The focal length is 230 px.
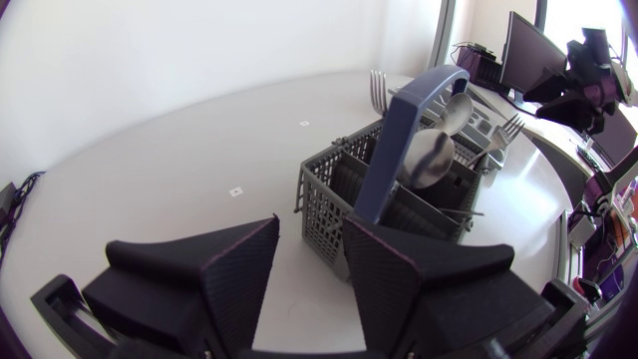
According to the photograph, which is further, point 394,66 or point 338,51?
point 394,66

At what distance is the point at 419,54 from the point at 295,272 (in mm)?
1368

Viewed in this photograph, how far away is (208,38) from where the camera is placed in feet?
1.627

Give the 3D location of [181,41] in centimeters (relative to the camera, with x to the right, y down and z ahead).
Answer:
(-32.8, -31.2, 45.3)

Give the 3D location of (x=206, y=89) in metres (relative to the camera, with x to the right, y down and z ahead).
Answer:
(-0.294, -0.210, 0.577)

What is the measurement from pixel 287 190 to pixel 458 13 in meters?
1.870

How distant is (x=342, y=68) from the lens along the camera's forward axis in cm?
85.1

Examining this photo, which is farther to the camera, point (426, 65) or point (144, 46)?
point (426, 65)

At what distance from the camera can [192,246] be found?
0.054m

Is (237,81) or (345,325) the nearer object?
(345,325)

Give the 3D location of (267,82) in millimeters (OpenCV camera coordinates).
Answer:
(-136, -260, 690)

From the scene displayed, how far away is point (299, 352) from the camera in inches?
6.40

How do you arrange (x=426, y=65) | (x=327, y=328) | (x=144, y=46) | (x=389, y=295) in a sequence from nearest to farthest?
(x=389, y=295), (x=327, y=328), (x=144, y=46), (x=426, y=65)

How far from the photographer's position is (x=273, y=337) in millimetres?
173

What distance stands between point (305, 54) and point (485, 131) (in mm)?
635

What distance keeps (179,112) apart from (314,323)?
57.3cm

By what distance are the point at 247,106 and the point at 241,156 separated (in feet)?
0.690

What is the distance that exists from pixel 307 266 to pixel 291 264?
1.9 centimetres

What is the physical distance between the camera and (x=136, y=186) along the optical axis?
311 millimetres

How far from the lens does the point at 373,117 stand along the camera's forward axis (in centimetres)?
54.5

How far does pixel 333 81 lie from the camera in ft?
2.422

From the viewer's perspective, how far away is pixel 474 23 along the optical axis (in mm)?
1401

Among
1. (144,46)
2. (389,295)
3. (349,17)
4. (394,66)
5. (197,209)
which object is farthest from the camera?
(394,66)
